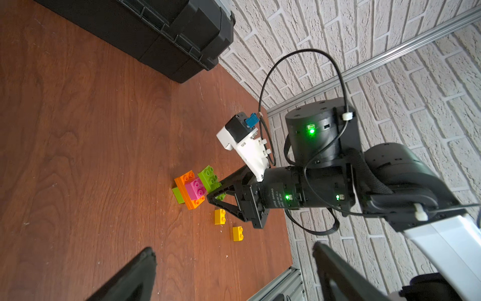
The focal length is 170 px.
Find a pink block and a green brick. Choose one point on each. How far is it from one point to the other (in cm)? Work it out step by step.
Pink block: pixel (194, 187), depth: about 31.7 cm
Green brick: pixel (176, 190), depth: about 33.4 cm
Offset in the image plane: about 4.2 cm
Depth offset = 33.4 - 31.7 = 1.7 cm
Distance = sqrt(offset in the image plane^2 + depth offset^2) = sqrt(4.2^2 + 1.7^2) = 4.5 cm
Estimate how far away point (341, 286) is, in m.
0.072
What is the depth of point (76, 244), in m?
0.211
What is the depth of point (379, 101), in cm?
67.6
